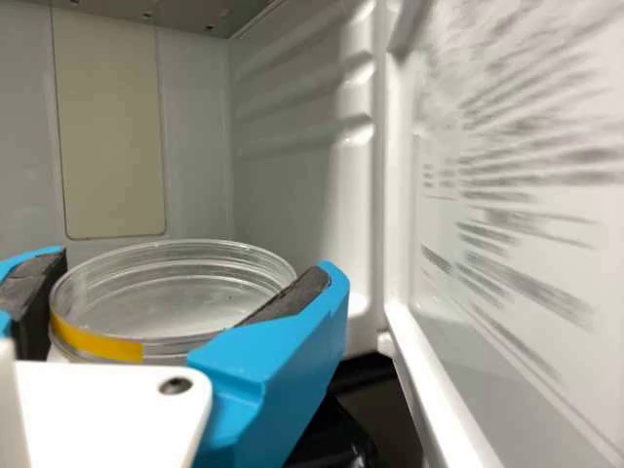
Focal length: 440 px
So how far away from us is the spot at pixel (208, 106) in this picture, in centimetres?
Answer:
Roughly 51.8cm.
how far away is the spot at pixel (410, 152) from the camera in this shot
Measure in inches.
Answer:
Roughly 11.2in.
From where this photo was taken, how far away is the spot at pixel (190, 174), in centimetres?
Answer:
Roughly 52.7cm.
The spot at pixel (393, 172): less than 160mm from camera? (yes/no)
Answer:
No.
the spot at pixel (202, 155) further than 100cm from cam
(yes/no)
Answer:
No.
